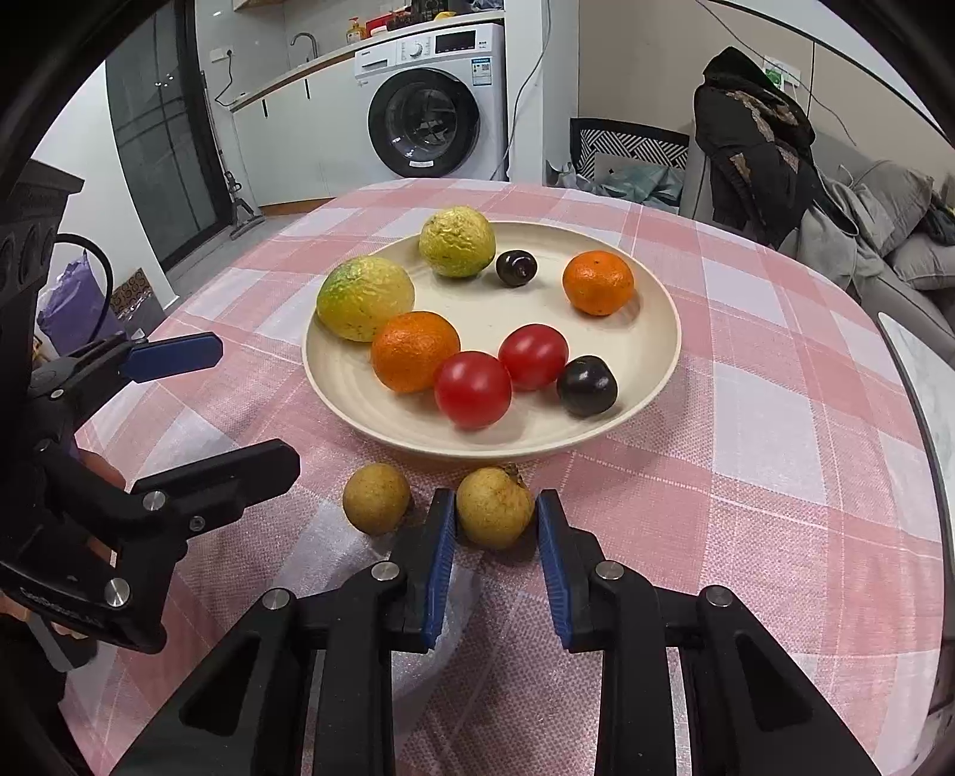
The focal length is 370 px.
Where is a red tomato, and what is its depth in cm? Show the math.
Position in the image: (472, 384)
Endpoints: (434, 390), (511, 390)
Size in the image = 511 - 434 = 77 px
Physical size ≈ 3.0 cm
Depth = focal length × physical size / size in the image = 370 × 3.0 / 77 = 14.4 cm
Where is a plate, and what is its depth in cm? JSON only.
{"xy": [638, 341], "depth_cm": 18.3}
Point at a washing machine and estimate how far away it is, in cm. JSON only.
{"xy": [455, 135], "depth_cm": 99.8}
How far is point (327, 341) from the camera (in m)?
0.180
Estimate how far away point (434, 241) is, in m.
0.203
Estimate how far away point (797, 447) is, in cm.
14.4
